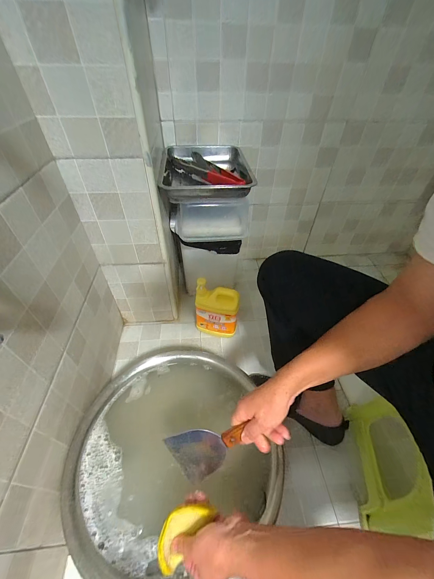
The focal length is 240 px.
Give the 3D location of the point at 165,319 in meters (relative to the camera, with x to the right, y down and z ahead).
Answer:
(-0.204, 0.119, 0.946)

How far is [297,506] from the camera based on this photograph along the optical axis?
1.899 feet

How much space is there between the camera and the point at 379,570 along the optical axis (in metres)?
0.237

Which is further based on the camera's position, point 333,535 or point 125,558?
point 125,558

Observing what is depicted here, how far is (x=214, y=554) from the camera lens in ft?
1.123

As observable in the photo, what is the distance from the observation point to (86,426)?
1.829ft

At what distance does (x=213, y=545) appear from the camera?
0.347 m

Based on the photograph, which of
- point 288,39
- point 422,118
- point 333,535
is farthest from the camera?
point 422,118

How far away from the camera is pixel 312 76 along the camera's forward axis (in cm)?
70.7

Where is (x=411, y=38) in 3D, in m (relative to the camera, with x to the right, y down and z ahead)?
(0.524, -0.679, 0.648)

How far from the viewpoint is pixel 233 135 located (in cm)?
85.9

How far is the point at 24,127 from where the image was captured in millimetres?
438

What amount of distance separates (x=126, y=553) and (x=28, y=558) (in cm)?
15.6

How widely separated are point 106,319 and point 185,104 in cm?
71.7

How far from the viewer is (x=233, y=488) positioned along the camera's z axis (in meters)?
0.493

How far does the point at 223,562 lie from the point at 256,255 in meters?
1.024

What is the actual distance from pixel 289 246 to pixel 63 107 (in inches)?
38.21

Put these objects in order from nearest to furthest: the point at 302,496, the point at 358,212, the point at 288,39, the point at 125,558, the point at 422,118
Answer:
1. the point at 125,558
2. the point at 302,496
3. the point at 288,39
4. the point at 422,118
5. the point at 358,212

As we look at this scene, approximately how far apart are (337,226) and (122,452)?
1.169m

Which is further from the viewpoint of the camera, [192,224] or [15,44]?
[192,224]

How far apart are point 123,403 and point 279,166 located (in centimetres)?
90.1

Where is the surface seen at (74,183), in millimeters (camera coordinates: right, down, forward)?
(-333, -248, 561)
